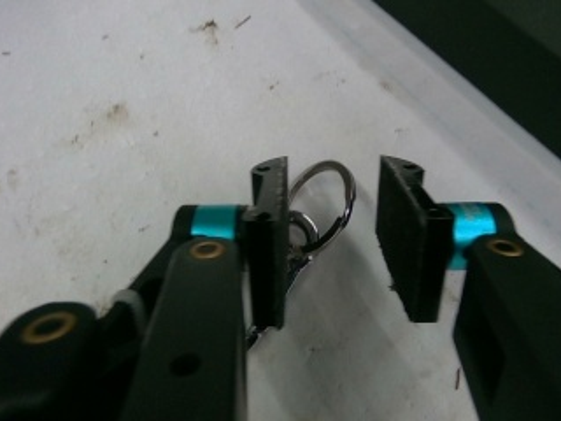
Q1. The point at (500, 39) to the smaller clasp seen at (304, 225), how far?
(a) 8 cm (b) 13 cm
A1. a

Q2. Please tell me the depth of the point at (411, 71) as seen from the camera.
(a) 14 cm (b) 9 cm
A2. a

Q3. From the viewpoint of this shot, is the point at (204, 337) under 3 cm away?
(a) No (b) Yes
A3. a

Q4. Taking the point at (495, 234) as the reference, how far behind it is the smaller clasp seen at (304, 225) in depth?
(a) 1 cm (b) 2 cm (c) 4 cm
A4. c

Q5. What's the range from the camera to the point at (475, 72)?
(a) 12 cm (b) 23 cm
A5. a

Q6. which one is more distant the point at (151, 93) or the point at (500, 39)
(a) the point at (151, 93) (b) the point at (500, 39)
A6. a

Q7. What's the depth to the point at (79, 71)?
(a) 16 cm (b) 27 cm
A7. a

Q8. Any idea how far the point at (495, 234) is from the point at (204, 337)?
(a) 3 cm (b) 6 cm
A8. b

